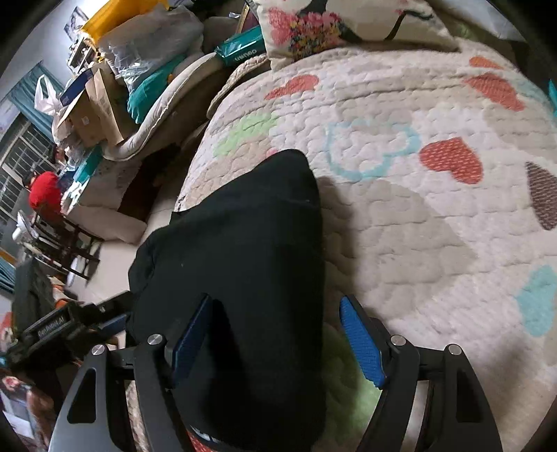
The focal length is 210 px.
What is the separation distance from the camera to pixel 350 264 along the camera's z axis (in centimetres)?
14.2

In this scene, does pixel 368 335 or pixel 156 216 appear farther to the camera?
pixel 156 216

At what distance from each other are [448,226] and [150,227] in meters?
1.19

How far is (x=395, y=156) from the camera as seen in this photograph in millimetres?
158

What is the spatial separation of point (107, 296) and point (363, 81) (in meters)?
1.50

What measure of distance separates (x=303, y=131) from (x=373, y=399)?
0.26 metres

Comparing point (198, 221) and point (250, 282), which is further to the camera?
point (198, 221)

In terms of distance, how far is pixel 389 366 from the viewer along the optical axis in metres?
0.06

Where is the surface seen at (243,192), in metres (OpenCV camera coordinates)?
(-0.023, -0.034, 0.151)

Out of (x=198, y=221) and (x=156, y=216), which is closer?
(x=198, y=221)

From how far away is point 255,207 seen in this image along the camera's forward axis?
0.14 meters

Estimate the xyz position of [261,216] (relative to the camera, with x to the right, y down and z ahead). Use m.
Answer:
(-0.009, -0.014, 0.130)

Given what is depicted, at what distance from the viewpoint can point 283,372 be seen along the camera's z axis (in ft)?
0.29

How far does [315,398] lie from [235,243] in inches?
4.01

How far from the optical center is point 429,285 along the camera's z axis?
0.358 feet

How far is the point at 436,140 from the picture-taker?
14.2cm

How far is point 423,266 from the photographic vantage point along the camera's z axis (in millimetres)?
116

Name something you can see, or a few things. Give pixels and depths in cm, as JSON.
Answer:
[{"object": "quilt", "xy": [418, 209], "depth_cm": 13.3}]
